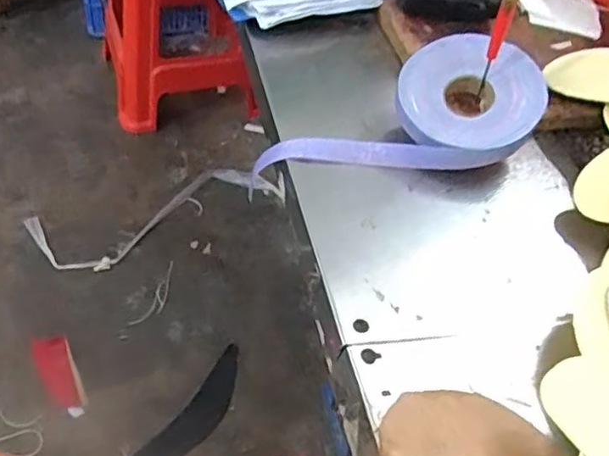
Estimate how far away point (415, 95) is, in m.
0.47
